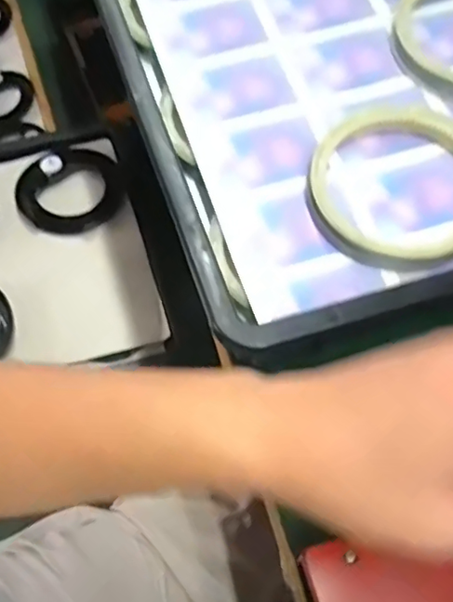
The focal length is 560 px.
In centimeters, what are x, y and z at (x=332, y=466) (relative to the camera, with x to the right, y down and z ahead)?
(4.0, 6.4, 20.8)

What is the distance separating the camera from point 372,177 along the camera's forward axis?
429 mm

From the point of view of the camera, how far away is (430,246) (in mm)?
386

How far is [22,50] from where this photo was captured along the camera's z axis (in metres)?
1.202

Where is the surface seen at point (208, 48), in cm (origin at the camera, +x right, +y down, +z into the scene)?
(-1.6, -19.4, 49.5)

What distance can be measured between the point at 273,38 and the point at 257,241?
0.188m

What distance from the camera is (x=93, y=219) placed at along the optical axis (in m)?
0.719

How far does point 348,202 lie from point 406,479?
0.811 feet

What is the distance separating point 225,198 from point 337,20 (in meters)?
0.193

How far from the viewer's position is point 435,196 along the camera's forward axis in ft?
1.396

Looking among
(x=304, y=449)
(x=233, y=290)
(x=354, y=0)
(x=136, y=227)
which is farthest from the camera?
(x=136, y=227)

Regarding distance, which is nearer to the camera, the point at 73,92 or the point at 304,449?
the point at 304,449

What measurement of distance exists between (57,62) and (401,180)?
58.29 inches

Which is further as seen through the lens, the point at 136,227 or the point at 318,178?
the point at 136,227

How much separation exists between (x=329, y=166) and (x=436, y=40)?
0.511ft

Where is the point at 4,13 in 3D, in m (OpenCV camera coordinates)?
(-0.455, -0.566, 1.246)

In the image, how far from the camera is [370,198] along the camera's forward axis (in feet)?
1.362

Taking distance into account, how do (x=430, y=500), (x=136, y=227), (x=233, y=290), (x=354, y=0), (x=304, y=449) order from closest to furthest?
(x=430, y=500) → (x=304, y=449) → (x=233, y=290) → (x=354, y=0) → (x=136, y=227)

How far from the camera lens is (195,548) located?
500 millimetres

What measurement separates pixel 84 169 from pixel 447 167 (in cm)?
47.6

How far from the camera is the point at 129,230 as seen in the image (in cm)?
71.4

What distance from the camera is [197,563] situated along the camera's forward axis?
1.639 feet

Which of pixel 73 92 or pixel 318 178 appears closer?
pixel 318 178
